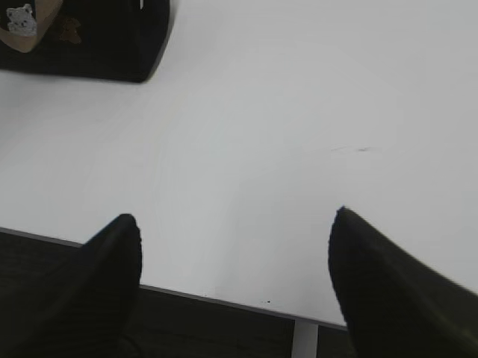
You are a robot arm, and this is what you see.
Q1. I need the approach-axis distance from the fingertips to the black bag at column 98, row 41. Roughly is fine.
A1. Roughly 0.34 m.

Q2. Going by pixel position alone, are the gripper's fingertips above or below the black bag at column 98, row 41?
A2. In the picture, the gripper's fingertips are below the black bag at column 98, row 41.

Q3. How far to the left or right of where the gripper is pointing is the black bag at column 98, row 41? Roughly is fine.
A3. Maybe 0.15 m left.

